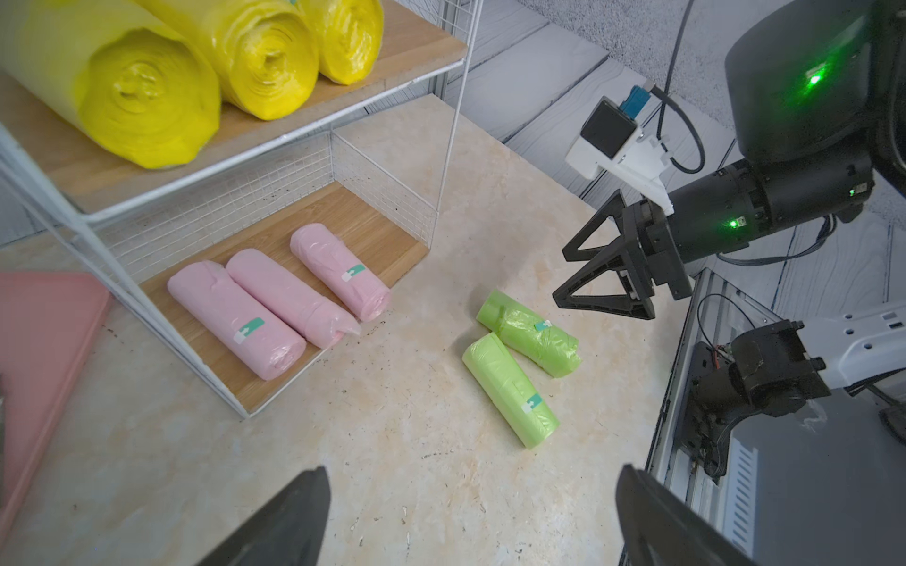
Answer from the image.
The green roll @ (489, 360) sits 367 mm from the camera.
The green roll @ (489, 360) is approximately 47 mm in width.
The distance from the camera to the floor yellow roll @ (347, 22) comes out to 182 mm.
